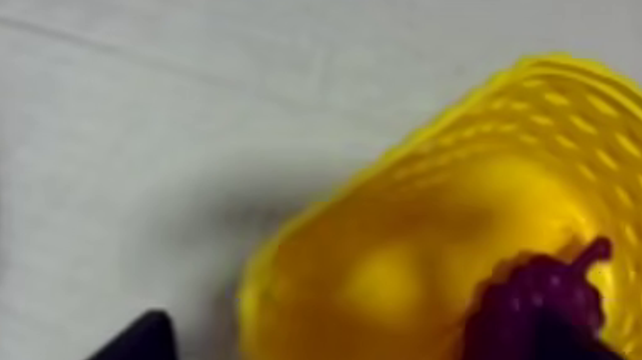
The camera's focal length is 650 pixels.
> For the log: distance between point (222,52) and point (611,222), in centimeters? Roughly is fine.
24 cm
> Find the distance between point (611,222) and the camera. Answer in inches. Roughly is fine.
13 in
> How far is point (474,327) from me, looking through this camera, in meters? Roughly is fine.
0.33 m
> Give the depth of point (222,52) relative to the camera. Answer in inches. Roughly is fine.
14 in
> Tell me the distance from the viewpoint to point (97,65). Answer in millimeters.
360 mm
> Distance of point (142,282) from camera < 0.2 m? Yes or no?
No
